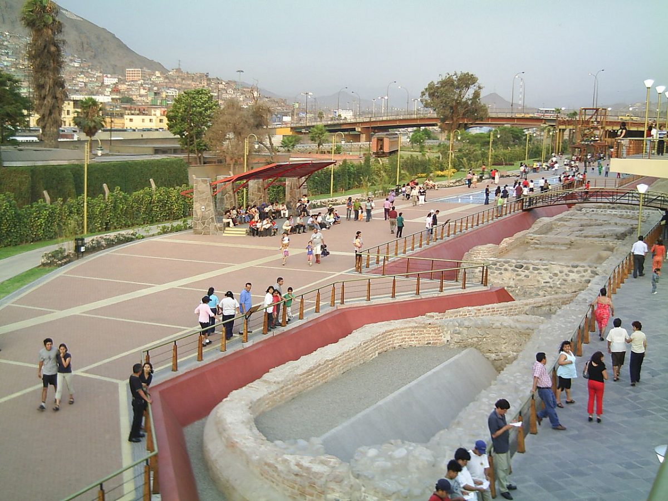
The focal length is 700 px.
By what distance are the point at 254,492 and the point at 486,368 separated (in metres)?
8.64

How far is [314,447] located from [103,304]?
9.71m

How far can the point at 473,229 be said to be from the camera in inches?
1223

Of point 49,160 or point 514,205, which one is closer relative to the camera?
point 514,205

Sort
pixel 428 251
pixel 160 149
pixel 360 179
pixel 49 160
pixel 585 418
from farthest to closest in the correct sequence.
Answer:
pixel 160 149
pixel 360 179
pixel 49 160
pixel 428 251
pixel 585 418

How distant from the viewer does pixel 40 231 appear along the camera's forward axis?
31.3 m

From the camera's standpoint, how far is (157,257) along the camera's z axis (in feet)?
78.5

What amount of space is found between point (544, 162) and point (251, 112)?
98.9 feet

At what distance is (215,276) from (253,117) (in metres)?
47.3

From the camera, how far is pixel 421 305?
18906 mm

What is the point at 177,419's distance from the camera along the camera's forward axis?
1179 centimetres

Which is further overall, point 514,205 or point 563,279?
point 514,205

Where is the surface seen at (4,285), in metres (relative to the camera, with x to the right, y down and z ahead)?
(-9.44, 1.01, 20.14)

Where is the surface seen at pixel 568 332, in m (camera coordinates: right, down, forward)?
(4.70, 1.63, 14.07)

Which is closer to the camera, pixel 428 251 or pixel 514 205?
pixel 428 251

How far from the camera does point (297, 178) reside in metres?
34.1

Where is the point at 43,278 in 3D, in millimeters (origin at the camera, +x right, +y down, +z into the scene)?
(-8468, 820, 20484)

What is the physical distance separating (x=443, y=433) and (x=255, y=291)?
10.2m

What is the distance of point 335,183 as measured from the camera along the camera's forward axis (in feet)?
179

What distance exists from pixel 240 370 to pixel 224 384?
0.58 m

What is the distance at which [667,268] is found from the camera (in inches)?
800

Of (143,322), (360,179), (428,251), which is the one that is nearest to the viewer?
(143,322)

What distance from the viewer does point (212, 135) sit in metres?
63.3
